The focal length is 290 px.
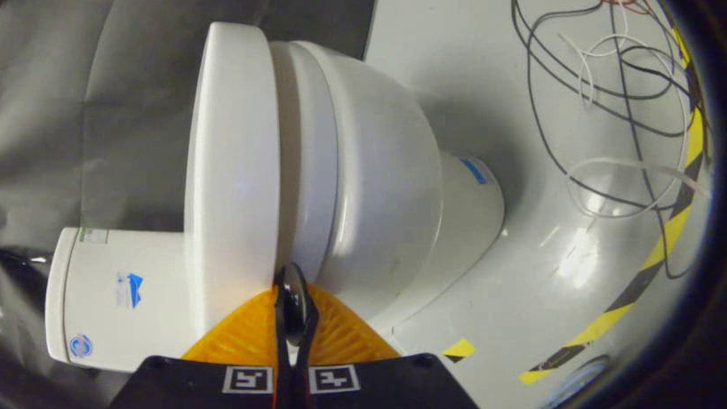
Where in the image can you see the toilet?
(341, 172)

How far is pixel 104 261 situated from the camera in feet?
1.132

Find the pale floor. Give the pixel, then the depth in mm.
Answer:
(458, 56), 455 mm

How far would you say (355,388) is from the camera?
0.066 metres

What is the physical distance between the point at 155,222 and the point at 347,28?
0.792m

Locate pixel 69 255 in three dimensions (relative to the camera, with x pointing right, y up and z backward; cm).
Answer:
(-49.1, -12.8, -30.4)

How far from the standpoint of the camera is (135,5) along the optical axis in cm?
30.6

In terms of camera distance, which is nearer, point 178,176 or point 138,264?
point 138,264

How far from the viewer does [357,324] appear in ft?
0.361

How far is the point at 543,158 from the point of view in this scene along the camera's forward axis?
342 mm

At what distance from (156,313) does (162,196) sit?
15.78 inches

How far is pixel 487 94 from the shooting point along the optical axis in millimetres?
418

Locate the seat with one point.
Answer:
(303, 155)

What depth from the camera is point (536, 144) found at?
35.3 cm

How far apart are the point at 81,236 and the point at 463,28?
0.858 m

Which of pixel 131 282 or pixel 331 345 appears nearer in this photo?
pixel 331 345

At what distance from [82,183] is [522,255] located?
0.906m

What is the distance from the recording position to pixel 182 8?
373mm

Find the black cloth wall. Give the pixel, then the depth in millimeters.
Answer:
(120, 65), 371 millimeters

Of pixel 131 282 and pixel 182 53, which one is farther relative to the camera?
pixel 182 53

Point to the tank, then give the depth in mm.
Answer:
(115, 296), 316 mm

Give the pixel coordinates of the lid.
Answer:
(234, 163)

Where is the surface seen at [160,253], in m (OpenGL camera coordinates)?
(-0.360, -0.116, -0.431)
